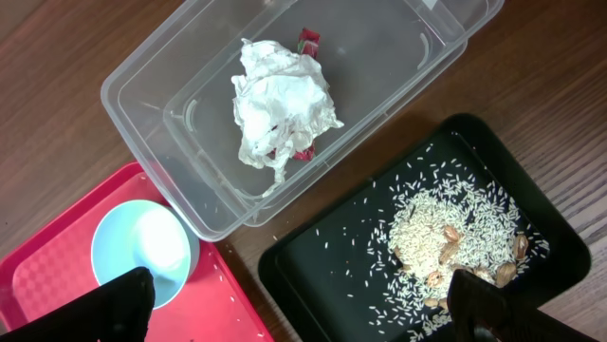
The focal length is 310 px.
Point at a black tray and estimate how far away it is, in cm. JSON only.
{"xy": [329, 316], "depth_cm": 34.5}
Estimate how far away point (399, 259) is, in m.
0.333
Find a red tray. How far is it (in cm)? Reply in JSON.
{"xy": [47, 276], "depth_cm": 39.9}
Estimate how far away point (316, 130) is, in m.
0.332
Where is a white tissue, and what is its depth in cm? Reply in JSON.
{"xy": [283, 101], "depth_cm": 31.2}
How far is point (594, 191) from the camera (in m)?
0.310
